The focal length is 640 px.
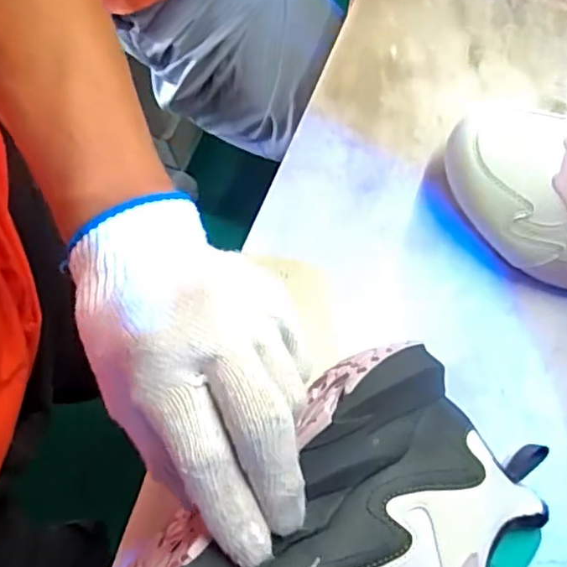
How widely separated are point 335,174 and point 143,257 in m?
0.160

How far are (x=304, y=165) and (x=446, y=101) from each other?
10.8cm

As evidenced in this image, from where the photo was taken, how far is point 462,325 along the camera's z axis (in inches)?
15.12

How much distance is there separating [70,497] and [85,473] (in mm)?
25

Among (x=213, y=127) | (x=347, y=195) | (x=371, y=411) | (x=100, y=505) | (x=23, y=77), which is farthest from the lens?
(x=213, y=127)

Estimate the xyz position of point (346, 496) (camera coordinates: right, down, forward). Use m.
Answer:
(0.028, 0.094, 0.283)

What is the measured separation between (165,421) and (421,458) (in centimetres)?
11.9

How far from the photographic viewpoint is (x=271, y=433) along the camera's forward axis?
24.7cm

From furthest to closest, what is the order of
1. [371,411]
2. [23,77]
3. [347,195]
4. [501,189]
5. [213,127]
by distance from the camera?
[213,127] > [347,195] > [501,189] > [23,77] > [371,411]

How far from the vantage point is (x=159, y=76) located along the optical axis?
0.692 m

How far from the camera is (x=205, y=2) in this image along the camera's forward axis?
0.610 meters

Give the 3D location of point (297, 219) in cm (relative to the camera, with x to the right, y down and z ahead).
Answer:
(0.9, -4.0, 39.8)

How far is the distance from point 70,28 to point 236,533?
25.5cm

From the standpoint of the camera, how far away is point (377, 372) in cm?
29.4

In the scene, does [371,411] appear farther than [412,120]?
No

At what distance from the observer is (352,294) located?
38.5cm

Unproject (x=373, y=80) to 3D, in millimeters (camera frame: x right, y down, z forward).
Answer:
(61, -137, 429)

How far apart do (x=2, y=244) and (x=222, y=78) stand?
306mm

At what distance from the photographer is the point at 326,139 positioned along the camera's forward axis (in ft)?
1.366

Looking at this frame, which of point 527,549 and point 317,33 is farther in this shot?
point 317,33

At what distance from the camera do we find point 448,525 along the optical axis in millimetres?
289

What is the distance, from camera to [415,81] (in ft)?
1.408

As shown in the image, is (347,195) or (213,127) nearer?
(347,195)
